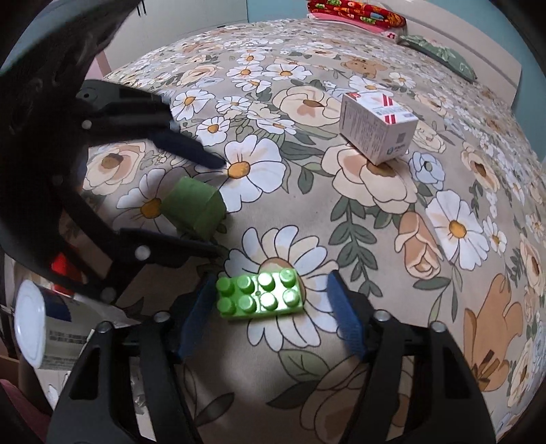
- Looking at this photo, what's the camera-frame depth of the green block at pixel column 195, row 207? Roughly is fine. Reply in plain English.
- The green block at pixel column 195, row 207 lies at roughly 118 mm from the camera.
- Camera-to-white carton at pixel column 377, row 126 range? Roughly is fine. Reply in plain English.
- The range from the camera to the white carton at pixel column 377, row 126 is 133 mm.
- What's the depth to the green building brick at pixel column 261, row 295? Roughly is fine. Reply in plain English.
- The green building brick at pixel column 261, row 295 is at a depth of 104 mm.
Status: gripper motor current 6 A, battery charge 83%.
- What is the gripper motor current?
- The gripper motor current is 6 A.
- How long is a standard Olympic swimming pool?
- A standard Olympic swimming pool is 50 metres long.
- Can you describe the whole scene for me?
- Black gripper fingers reach over a cloth printed with flowers and leaves. A bright green studded brick lies near the fingertips, and a darker green block sits behind the gripper. A small white box rests further back, and part of a whitish object shows at the lower left.
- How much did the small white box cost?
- I can't tell the price of the box from the photo.
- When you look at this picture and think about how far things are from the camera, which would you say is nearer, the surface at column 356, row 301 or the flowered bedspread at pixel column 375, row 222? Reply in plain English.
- Comparing the surface at column 356, row 301 with the flowered bedspread at pixel column 375, row 222, the nearer to the camera is the surface at column 356, row 301.
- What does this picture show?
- It shows a black gripper above a floral cloth with a few small objects scattered on it, including a green studded brick.
